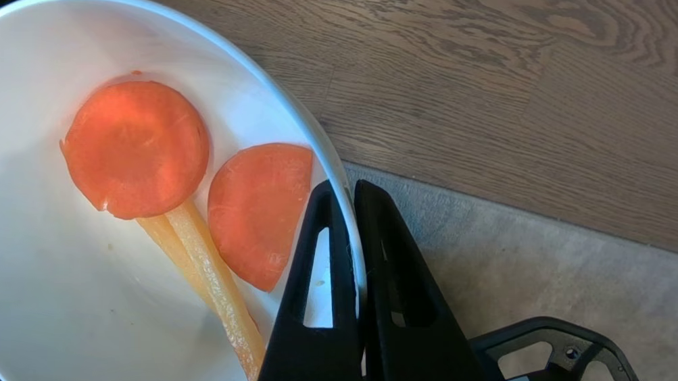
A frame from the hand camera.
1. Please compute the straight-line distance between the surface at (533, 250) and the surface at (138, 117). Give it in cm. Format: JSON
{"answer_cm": 80.3}
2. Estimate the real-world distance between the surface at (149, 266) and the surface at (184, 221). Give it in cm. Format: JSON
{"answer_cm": 3.1}
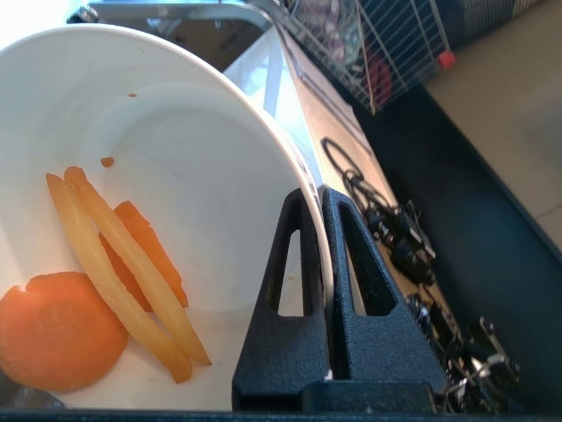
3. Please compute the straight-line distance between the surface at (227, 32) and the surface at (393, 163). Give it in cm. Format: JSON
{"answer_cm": 52.7}
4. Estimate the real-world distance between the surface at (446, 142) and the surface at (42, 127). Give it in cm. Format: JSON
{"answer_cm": 93.7}
